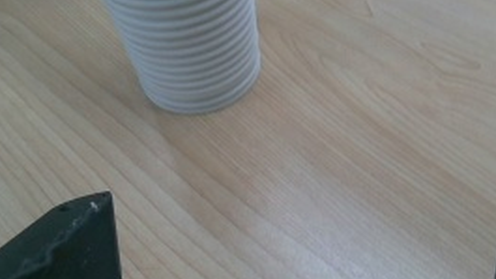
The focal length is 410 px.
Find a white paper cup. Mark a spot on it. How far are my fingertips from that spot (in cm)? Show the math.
Where the fingertips would meet: pixel (302, 206), depth ≈ 11.2 cm
White paper cup: pixel (178, 0), depth ≈ 17.0 cm
Ahead = object depth - fingertip depth = 17.0 - 11.2 = 5.8 cm
Right of the fingertips ≈ -4.7 cm
Down from the fingertips ≈ -8.3 cm
Distance = sqrt(ahead^2 + right^2 + down^2) = sqrt(5.8^2 + (-4.7)^2 + (-8.3)^2) = 11.2 cm
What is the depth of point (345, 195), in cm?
19.8
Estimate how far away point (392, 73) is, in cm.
23.5
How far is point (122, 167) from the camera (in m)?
0.21
